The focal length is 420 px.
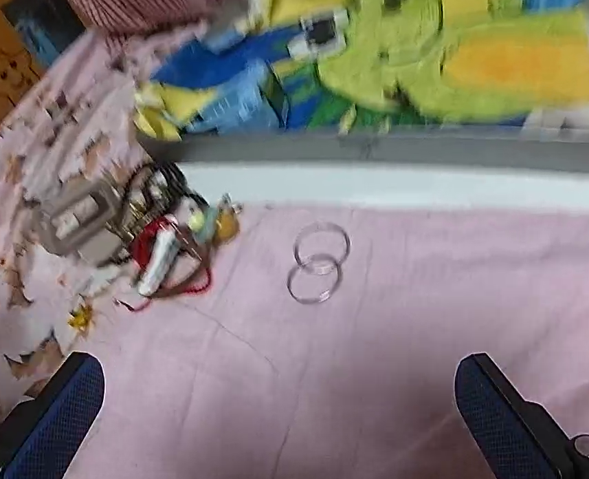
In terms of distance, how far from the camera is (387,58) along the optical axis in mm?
293

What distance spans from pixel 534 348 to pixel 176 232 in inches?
8.08

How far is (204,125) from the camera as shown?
282 mm

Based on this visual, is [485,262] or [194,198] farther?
[194,198]

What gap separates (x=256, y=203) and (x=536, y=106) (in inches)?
7.30

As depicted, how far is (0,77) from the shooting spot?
0.47 m

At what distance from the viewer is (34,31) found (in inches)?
51.65

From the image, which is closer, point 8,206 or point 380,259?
point 380,259

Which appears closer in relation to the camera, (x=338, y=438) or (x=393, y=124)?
(x=338, y=438)

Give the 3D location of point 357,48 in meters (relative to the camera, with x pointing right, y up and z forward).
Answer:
(0.051, 0.154, 0.314)

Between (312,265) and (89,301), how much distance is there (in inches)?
6.19

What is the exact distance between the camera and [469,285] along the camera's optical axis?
18.0 cm

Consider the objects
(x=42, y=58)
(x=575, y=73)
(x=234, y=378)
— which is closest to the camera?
(x=234, y=378)

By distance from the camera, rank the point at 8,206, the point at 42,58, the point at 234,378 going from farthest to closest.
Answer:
the point at 42,58, the point at 8,206, the point at 234,378

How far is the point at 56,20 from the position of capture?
1357 millimetres

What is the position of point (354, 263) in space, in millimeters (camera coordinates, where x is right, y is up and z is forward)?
(30, -12, 211)

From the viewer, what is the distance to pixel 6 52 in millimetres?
472

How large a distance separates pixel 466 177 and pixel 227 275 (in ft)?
0.47

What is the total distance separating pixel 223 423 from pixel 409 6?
13.85 inches

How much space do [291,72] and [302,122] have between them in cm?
7.0

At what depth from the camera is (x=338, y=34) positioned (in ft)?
1.10

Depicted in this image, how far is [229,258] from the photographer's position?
239 millimetres

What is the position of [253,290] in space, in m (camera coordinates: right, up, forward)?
(-0.022, -0.027, 0.222)
